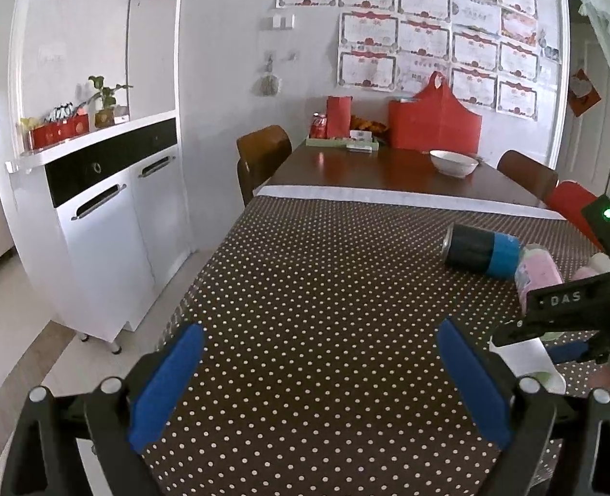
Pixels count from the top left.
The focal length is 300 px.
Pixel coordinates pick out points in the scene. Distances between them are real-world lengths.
Compute the norm of the vector from the point at (113, 314) to the point at (317, 216). Answer in a sentence. Answer: The segment joining the point at (113, 314) and the point at (317, 216) has a length of 41.3 inches.
is the point at (317, 216) nearer to camera compared to the point at (154, 293)
Return a boolean. Answer: true
How far off is the point at (113, 314) from whoever took this picture? Answer in a sentence. Answer: Relative to the camera, the point at (113, 314) sits at a depth of 42.0 inches.
How far do you reckon the point at (154, 293) is from the point at (456, 442)? Answer in a sentence. Answer: The point at (154, 293) and the point at (456, 442) sit about 59.0 inches from each other.
